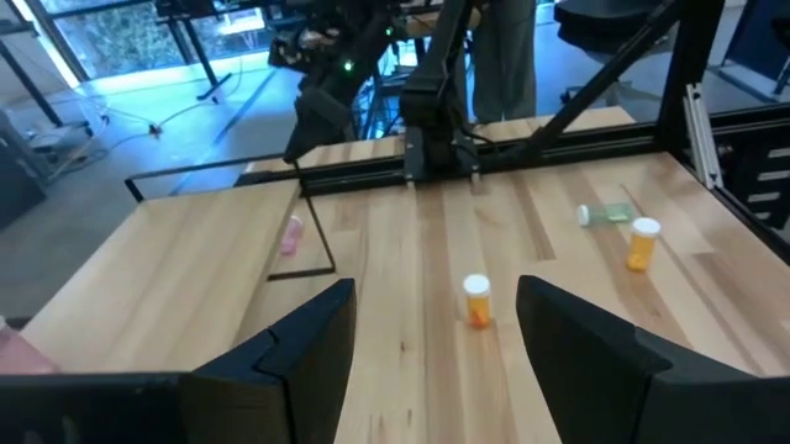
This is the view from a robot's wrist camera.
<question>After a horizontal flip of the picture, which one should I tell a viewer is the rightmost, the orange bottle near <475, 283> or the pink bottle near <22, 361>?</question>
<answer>the pink bottle</answer>
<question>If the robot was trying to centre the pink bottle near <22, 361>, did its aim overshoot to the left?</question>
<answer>no</answer>
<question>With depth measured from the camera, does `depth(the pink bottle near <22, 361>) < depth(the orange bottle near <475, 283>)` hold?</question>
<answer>yes</answer>
